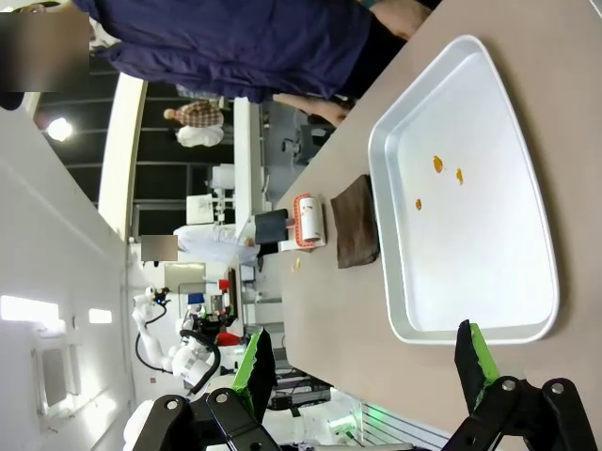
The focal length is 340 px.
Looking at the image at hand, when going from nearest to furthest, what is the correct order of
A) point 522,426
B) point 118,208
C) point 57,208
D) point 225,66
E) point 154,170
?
1. point 522,426
2. point 225,66
3. point 57,208
4. point 118,208
5. point 154,170

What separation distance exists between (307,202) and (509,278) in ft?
1.827

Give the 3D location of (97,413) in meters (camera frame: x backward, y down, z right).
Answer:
(-3.332, 2.198, -2.453)

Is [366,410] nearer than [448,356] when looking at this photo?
No

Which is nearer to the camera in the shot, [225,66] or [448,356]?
[448,356]

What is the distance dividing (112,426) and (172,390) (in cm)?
176.3

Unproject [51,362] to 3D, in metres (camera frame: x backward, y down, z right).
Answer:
(-2.401, 1.147, -2.222)

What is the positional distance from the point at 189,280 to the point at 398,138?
20.986 feet

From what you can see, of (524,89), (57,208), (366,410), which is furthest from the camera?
(57,208)

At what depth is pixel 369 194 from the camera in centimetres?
61.5

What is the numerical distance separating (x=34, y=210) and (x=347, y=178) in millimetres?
2865

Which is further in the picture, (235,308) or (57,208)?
(57,208)

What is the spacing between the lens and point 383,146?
1.845 ft

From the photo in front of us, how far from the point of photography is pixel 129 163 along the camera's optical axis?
20.187 feet

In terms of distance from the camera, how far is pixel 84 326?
3.451 metres

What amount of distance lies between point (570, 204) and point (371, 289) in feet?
1.366

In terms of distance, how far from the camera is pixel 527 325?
287mm

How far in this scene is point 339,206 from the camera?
0.734 meters

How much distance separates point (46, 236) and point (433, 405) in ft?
10.929

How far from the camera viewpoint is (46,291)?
252.1 cm

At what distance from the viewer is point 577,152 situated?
9.06 inches

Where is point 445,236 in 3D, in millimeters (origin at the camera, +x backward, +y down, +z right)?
(-428, 0, 199)

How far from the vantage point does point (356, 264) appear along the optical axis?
0.653 meters
